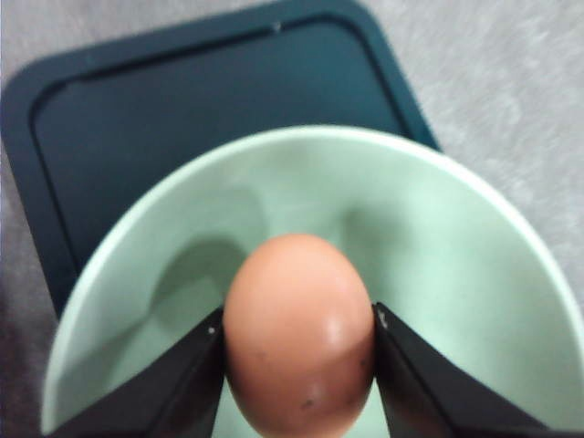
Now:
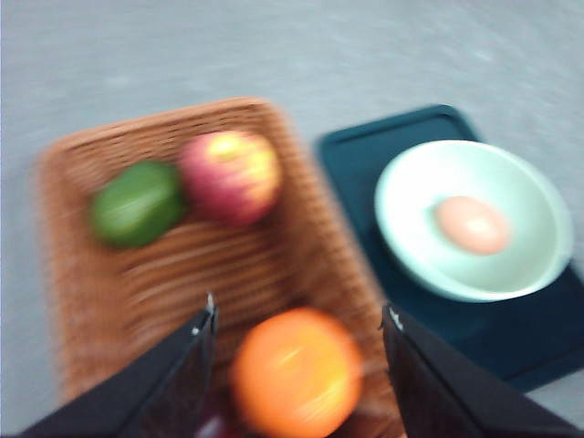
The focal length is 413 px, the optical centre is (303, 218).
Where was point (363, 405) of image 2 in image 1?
out of view
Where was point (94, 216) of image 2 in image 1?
out of view
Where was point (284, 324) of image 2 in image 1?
out of view
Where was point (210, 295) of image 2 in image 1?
out of view
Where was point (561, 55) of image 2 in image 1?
out of view
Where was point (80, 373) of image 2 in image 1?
out of view
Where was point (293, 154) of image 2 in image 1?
out of view
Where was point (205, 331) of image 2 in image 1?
on the gripper
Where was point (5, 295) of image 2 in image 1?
out of view
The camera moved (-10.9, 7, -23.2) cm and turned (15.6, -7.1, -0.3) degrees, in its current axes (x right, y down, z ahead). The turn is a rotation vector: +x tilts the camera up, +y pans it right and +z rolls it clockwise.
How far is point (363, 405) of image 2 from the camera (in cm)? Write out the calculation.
Match in image 1: out of view, so can't triangulate
Estimated depth: about 27.3 cm
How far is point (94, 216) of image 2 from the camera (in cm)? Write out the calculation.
Match in image 1: out of view, so can't triangulate
Estimated depth: about 30.5 cm
